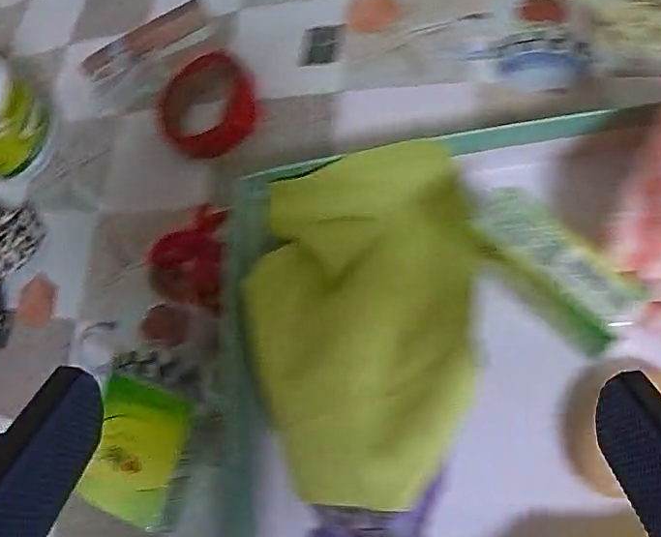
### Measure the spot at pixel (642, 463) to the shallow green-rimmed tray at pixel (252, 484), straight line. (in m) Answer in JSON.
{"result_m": 0.179}

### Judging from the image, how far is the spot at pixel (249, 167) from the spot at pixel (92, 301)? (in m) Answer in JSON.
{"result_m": 0.108}

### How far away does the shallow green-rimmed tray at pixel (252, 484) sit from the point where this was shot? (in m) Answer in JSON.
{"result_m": 0.234}

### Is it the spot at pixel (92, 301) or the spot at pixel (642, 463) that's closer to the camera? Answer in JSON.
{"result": "spot at pixel (642, 463)"}

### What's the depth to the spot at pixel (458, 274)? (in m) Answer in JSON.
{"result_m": 0.224}

